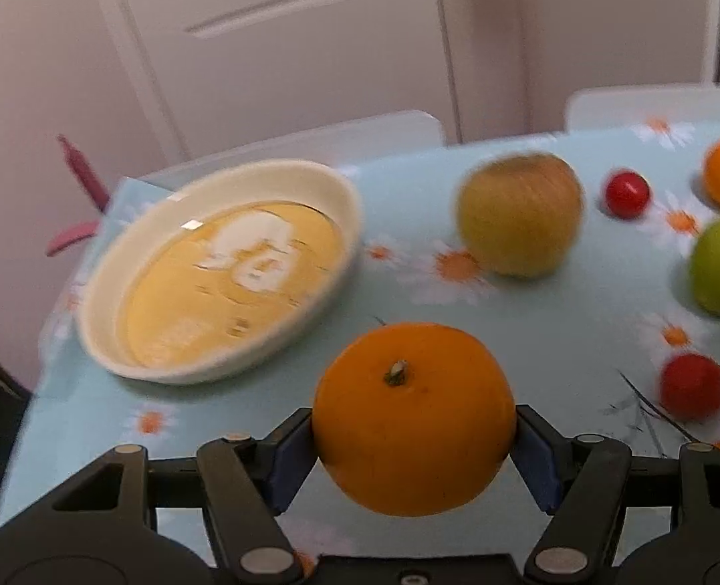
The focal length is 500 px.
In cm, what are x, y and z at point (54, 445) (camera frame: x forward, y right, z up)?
(26.1, -19.5, -9.3)

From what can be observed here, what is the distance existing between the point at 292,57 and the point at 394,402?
123.8cm

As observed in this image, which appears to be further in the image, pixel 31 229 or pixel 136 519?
pixel 31 229

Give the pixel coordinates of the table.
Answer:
(555, 309)

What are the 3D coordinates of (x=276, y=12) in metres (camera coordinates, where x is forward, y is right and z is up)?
(1.085, -0.223, 0.689)

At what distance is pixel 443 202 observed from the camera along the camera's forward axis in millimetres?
346

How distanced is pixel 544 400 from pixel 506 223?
0.09 meters

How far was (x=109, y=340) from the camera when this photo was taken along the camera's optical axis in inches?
11.72

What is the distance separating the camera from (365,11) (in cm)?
108.2

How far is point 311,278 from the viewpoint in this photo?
1.020ft

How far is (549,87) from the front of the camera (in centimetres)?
99.2

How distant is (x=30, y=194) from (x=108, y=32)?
0.55 meters

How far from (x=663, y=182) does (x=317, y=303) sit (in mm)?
264

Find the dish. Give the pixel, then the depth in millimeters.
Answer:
(221,269), 341 millimeters

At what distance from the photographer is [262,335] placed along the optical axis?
0.797 feet

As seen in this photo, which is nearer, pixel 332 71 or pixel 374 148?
pixel 374 148

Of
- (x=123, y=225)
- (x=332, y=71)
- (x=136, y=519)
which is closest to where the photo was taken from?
(x=136, y=519)

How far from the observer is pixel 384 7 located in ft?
3.52

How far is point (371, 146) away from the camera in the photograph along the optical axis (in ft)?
1.29
